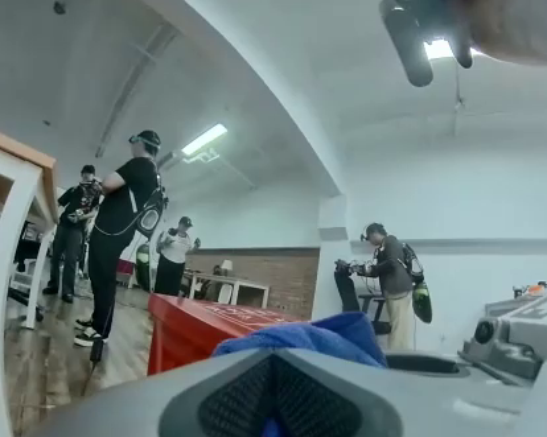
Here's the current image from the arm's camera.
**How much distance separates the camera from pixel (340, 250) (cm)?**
Approximately 252.8 centimetres.

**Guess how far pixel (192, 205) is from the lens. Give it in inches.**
Approximately 209.3 inches.

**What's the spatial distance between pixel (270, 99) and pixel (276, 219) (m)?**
Approximately 2.133 metres.

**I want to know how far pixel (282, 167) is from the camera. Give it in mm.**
Approximately 3888 millimetres.

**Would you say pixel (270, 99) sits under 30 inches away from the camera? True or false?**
False.

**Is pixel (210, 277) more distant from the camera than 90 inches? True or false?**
True.

